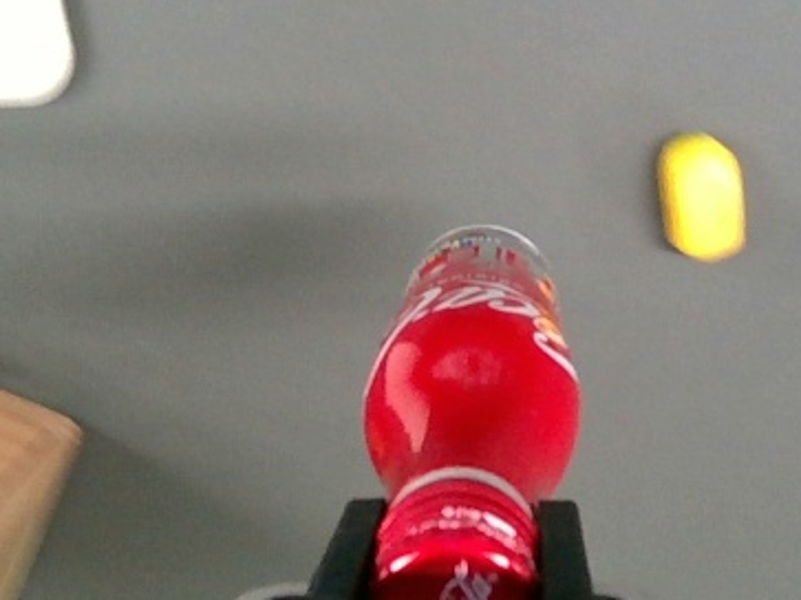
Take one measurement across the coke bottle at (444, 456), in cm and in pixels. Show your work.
True span ≈ 4.3 cm
Endpoints: (369, 456), (572, 456)
Span in pixels = 572 - 369 = 203 px
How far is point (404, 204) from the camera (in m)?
0.567
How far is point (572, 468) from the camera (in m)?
0.649
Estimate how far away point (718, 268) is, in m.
0.592
